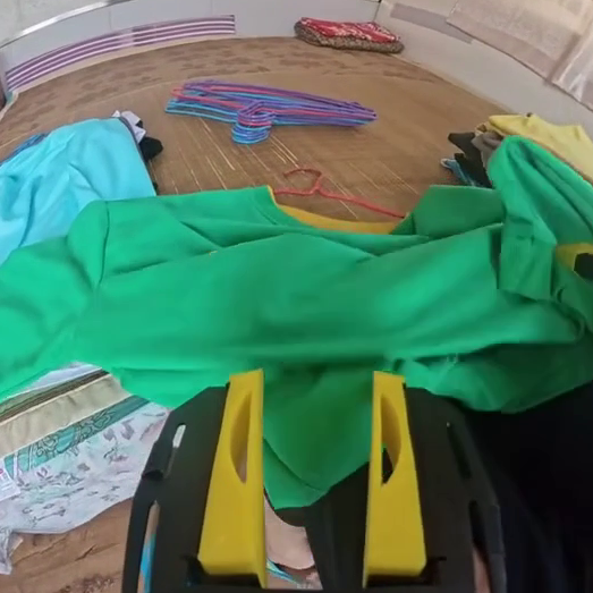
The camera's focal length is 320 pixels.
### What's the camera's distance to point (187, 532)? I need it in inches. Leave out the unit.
2.3

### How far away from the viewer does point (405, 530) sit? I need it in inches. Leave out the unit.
2.2

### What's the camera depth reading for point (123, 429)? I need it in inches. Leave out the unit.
13.0

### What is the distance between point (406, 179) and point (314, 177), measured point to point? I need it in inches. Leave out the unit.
8.0

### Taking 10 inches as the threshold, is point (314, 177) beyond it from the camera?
yes

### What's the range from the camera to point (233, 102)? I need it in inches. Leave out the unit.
28.7

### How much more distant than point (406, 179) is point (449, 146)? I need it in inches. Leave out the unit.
7.8

